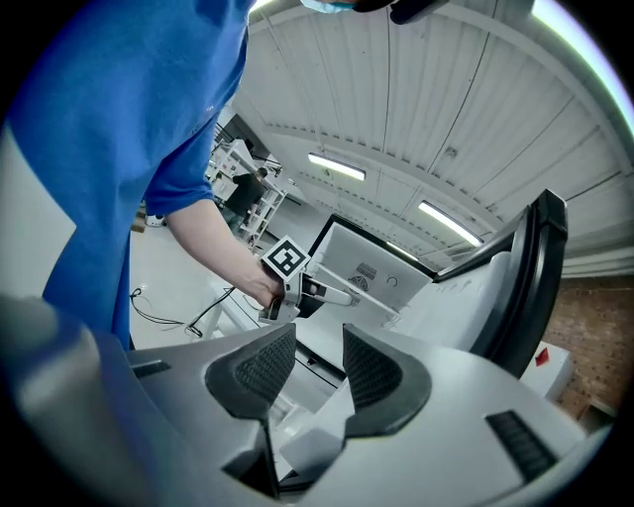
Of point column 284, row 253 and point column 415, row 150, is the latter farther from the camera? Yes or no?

Yes.

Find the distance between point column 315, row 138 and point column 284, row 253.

2.89 meters.

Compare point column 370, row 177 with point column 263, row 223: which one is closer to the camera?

Point column 370, row 177.

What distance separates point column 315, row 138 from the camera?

2.30 meters.

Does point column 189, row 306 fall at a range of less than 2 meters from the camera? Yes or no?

Yes.

